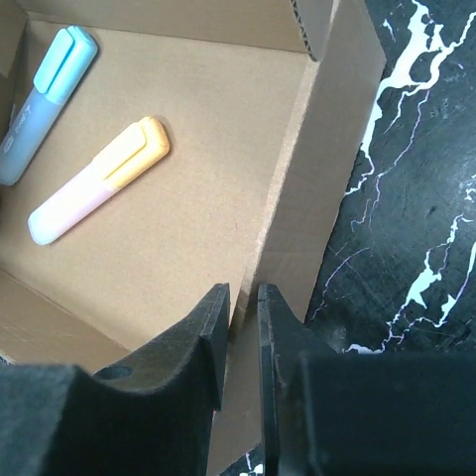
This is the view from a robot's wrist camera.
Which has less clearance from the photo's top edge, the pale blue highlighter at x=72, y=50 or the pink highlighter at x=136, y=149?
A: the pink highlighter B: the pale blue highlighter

B

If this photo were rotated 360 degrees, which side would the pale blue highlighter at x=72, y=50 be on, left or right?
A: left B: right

A

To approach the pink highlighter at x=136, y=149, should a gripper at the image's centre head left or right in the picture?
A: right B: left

B

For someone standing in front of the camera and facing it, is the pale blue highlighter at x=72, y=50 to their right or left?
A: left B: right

B

